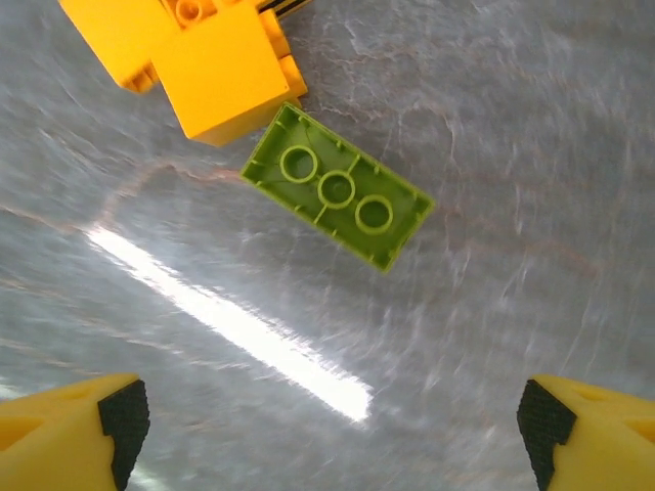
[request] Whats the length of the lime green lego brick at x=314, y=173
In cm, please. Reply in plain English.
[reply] That's around 6.2 centimetres.
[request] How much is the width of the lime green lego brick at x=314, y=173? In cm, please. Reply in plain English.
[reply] About 3.1 centimetres, judging by the image.
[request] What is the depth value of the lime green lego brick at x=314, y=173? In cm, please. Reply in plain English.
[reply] Approximately 14.1 centimetres.
